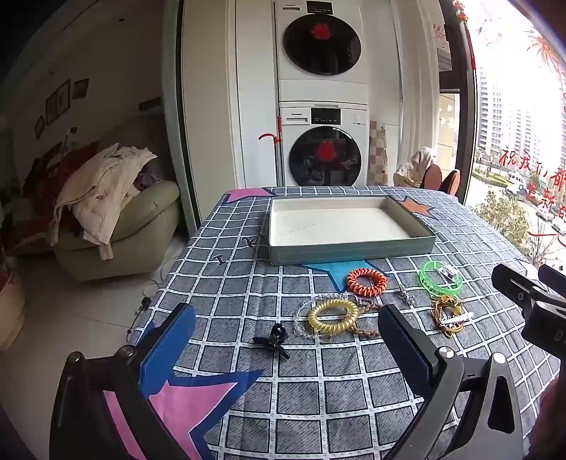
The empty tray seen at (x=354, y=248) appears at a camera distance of 316 mm.
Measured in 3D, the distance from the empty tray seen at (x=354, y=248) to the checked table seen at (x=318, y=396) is 217 mm.
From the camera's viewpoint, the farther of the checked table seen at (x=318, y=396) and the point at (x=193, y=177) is the point at (x=193, y=177).
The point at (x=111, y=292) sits 1005 mm from the camera.
